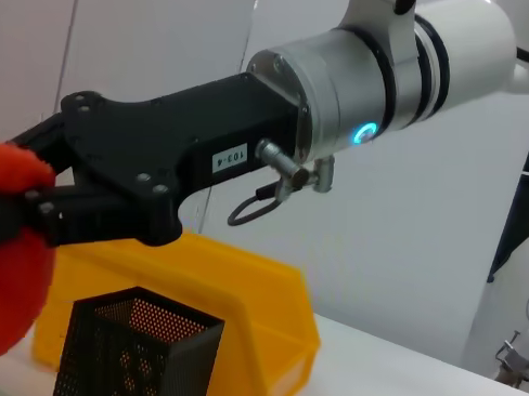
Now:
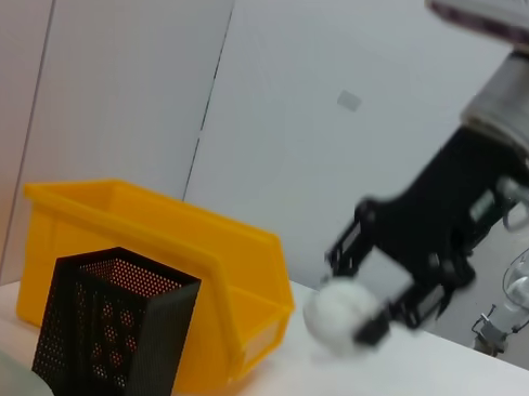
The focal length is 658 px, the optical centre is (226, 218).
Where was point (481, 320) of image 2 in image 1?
[505, 348]
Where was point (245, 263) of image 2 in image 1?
[268, 299]
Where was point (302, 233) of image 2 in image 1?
[323, 263]
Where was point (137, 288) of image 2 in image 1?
[157, 330]
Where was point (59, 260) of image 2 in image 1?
[76, 302]
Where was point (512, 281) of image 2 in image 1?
out of view
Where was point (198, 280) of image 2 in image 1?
[222, 321]
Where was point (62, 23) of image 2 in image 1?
[77, 57]
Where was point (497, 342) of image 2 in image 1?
[521, 370]
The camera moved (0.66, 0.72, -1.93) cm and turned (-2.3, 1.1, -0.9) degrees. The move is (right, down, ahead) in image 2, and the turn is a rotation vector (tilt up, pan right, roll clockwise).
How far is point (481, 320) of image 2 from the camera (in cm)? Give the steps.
Match in image 1: (505, 348)
Lens distortion: small
Corrected for the turn = (505, 348) rotated by (2.3, -1.1, 0.9) degrees = (486, 324)
Parallax in x = 486 - 481 = 5 px, too small to triangulate
Depth by eye ≈ 202.6 cm
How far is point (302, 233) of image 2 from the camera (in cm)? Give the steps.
Match in image 1: (323, 263)
Lens distortion: small
Corrected for the turn = (323, 263) rotated by (2.3, -1.1, 0.9) degrees = (309, 238)
Parallax in x = 309 - 302 = 7 px, too small to triangulate
Depth by eye ≈ 97.4 cm
